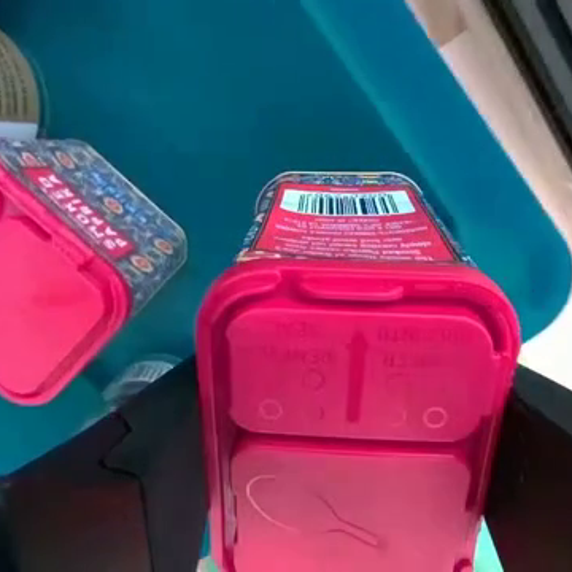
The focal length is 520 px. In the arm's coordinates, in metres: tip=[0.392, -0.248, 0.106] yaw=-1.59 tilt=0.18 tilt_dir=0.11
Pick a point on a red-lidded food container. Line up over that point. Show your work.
Red-lidded food container: at (358, 328)
Spot straight below the gripper: (346, 372)
Offset right in the picture ≈ 0.000 m
Offset up in the picture ≈ 0.018 m
Picture right, in the arm's axes = (cos(yaw), sin(yaw)) = (cos(-1.59), sin(-1.59)) = (-0.019, -1.000)
Picture up, in the arm's axes = (-sin(yaw), cos(yaw)) = (1.000, -0.019)
Move = offset right × picture right + offset up × picture up = 0.000 × (-0.019, -1.000) + 0.018 × (1.000, -0.019) = (0.018, 0.000) m
Target = tip + move = (0.392, -0.248) + (0.018, 0.000) = (0.410, -0.248) m
Length of the move = √(0.018² + 0.000²) = 0.018 m
Lined up to begin with (within 0.02 m)? 0.018 < 0.02, so yes
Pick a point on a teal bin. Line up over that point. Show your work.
Teal bin: at (228, 92)
Spot straight below the gripper: (346, 372)
Offset right in the picture ≈ -0.040 m
Offset up in the picture ≈ 0.074 m
Picture right, in the arm's axes = (cos(yaw), sin(yaw)) = (cos(-1.59), sin(-1.59)) = (-0.019, -1.000)
Picture up, in the arm's axes = (-sin(yaw), cos(yaw)) = (1.000, -0.019)
Move = offset right × picture right + offset up × picture up = -0.040 × (-0.019, -1.000) + 0.074 × (1.000, -0.019) = (0.075, 0.039) m
Target = tip + move = (0.392, -0.248) + (0.075, 0.039) = (0.467, -0.209) m
Length of the move = √(0.075² + 0.039²) = 0.085 m
Lined up to begin with (within 0.02 m)? 0.085 ≥ 0.02, so no
